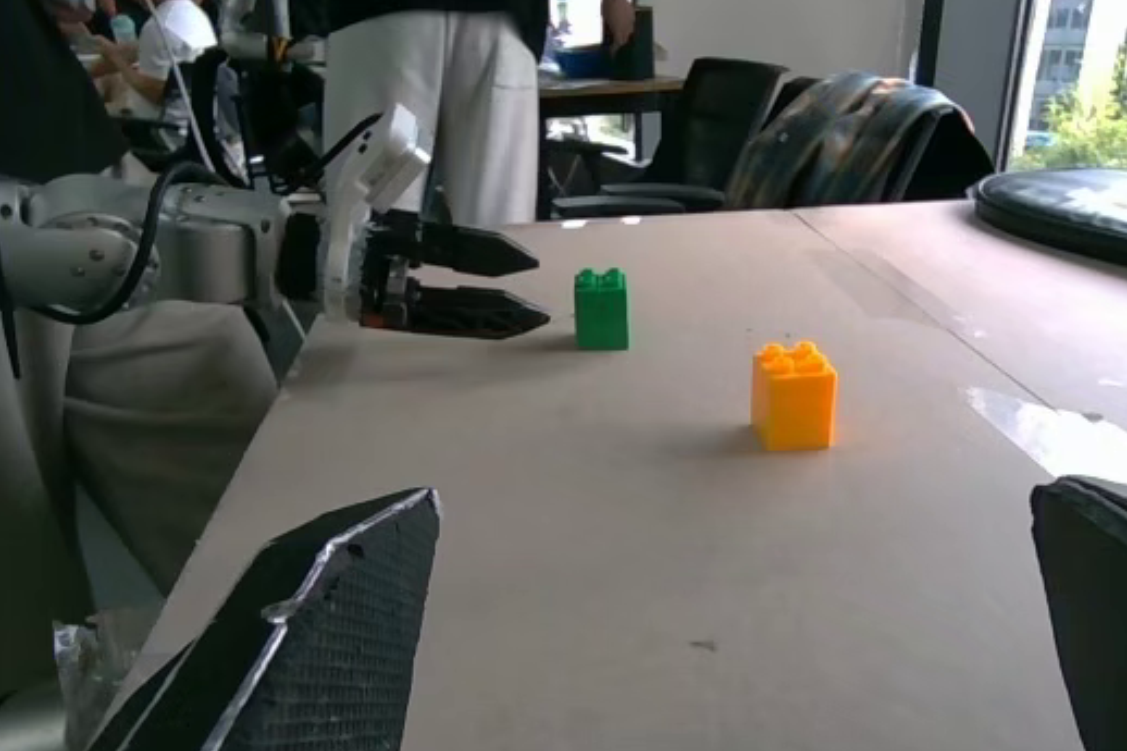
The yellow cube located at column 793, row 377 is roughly 4 cm across.
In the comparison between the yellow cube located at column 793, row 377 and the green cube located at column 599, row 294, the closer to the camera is the yellow cube.
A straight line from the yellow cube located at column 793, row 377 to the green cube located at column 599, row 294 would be 16 cm long.
